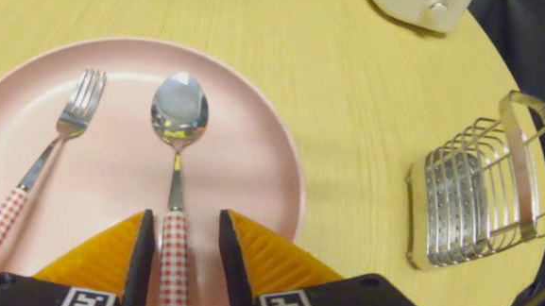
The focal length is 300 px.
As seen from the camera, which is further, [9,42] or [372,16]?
[372,16]

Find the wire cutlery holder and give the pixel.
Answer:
(484, 181)

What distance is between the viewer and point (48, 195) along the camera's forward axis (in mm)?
138

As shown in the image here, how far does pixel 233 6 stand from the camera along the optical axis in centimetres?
26.5

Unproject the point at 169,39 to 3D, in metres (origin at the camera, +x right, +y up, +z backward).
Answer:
(-0.083, 0.107, -0.224)

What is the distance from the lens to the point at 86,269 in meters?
0.09

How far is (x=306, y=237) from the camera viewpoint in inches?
7.13

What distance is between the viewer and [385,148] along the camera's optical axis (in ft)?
0.75

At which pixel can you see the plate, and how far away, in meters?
[114,181], 0.157 meters

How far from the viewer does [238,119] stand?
0.626ft

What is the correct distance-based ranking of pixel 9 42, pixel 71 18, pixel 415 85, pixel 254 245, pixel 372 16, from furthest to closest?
pixel 372 16 > pixel 415 85 > pixel 71 18 > pixel 9 42 > pixel 254 245

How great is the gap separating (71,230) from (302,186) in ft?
0.42

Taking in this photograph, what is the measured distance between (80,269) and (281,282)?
0.07 meters

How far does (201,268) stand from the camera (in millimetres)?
150

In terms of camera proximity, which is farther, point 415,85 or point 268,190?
point 415,85

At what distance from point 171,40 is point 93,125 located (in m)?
0.11

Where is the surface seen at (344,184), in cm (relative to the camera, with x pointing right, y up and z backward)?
(4.9, -2.6, -20.4)

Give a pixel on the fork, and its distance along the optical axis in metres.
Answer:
(76,107), 0.164 metres

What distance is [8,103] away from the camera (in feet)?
0.45

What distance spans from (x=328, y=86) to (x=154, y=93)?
0.14 metres
